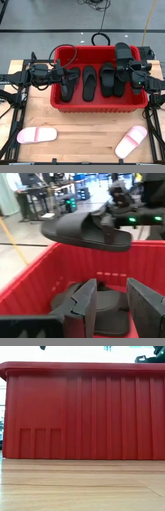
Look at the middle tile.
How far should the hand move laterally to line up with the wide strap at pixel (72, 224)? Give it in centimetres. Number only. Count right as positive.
-7.0
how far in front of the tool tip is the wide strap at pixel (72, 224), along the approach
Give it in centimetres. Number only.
26.0
